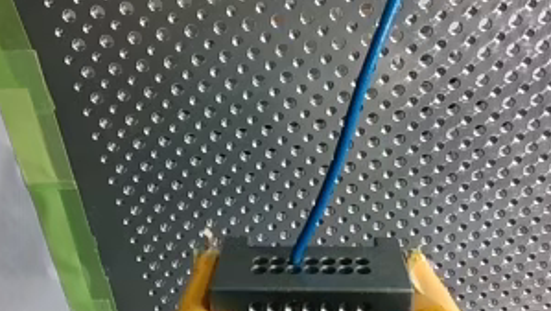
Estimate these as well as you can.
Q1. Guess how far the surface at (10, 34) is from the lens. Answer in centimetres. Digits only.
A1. 40.1

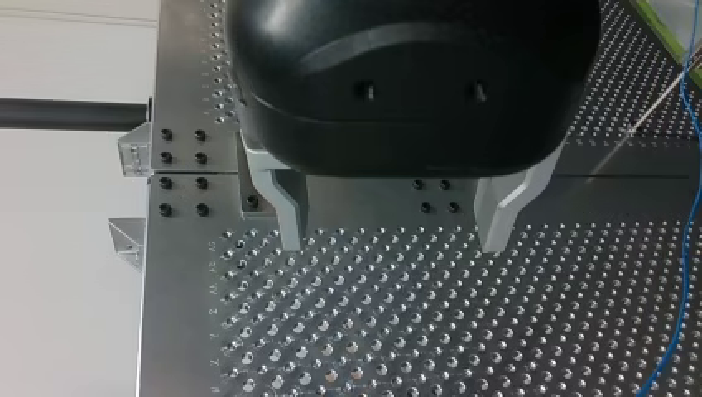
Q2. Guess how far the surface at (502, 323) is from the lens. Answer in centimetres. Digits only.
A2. 43.9

